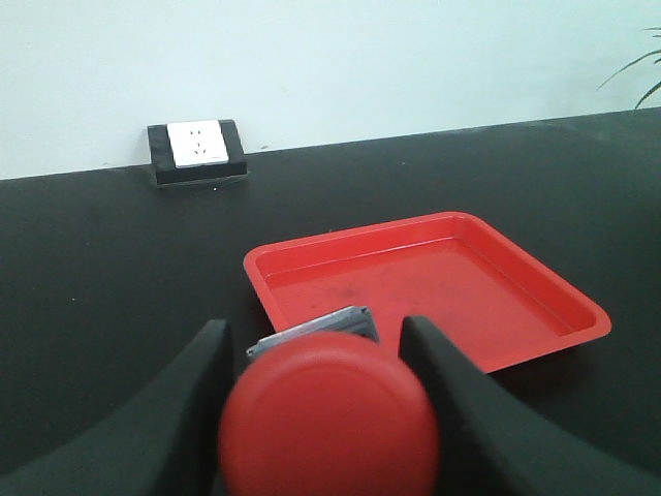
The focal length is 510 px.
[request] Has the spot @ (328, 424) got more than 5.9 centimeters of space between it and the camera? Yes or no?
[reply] Yes
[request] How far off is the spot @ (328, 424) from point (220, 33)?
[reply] Approximately 83.8 centimeters
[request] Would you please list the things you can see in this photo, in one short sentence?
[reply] I can see a red tray, a round red object held in the gripper, a grey object behind it, a power socket in a dark box, a dark table, a pale wall and some green leaves.
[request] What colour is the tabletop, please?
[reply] The tabletop is black.
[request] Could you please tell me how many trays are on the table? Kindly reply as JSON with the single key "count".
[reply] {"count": 1}
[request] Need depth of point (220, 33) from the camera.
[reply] Approximately 82.9 centimeters
